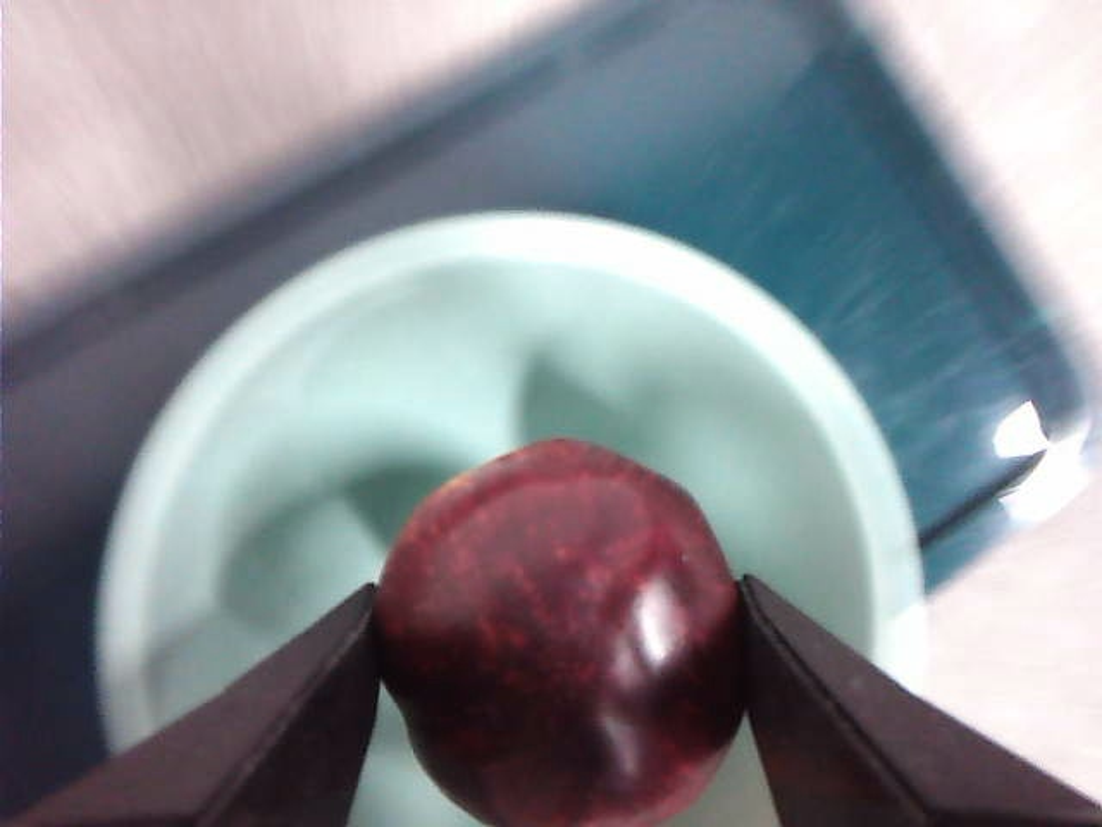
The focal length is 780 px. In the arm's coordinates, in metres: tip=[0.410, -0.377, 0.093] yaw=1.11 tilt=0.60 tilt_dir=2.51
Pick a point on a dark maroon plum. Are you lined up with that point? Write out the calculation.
Dark maroon plum: pixel (563, 633)
Going straight down, the gripper lands at: (570, 602)
Gap right in the picture ≈ -0.003 m
Gap up in the picture ≈ -0.004 m
Picture right, in the arm's axes = (cos(yaw), sin(yaw)) = (cos(1.11), sin(1.11)) = (0.445, 0.896)
Picture up, in the arm's axes = (-sin(yaw), cos(yaw)) = (-0.896, 0.445)
Move = gap right × picture right + gap up × picture up = -0.003 × (0.445, 0.896) + (-0.004) × (-0.896, 0.445) = (0.002, -0.004) m
New position = tip + move = (0.410, -0.377) + (0.002, -0.004) = (0.412, -0.381) m
Distance to move = √(0.002² + (-0.004)²) = 0.004 m
Lined up (within 0.02 m)? 0.004 < 0.02, so yes
